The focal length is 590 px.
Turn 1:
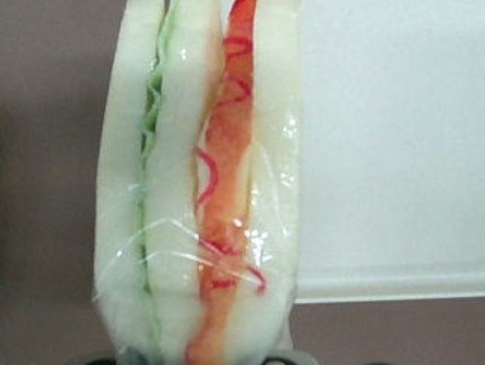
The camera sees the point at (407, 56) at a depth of 33.4 cm.
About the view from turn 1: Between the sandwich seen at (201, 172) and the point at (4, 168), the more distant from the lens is the point at (4, 168).
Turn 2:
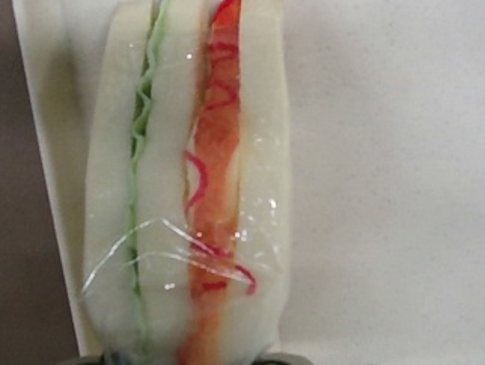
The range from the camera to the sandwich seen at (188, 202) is 14.2 cm.
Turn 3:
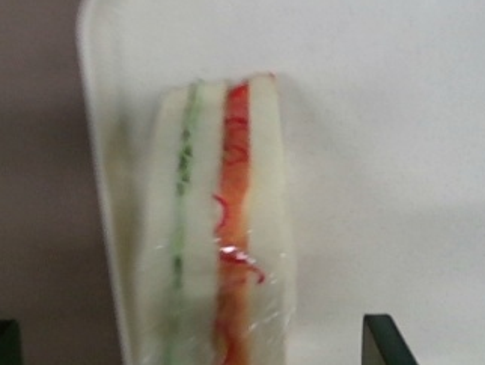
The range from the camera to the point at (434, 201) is 25.6 cm.
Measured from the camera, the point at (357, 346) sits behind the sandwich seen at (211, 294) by 8.1 cm.
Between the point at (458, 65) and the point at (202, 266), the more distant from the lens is the point at (458, 65).
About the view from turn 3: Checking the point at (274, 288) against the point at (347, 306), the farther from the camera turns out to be the point at (347, 306).
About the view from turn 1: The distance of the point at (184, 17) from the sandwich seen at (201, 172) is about 5.3 cm.
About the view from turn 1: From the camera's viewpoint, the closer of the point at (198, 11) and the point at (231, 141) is the point at (231, 141).
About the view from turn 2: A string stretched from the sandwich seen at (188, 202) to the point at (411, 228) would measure 9.3 cm.
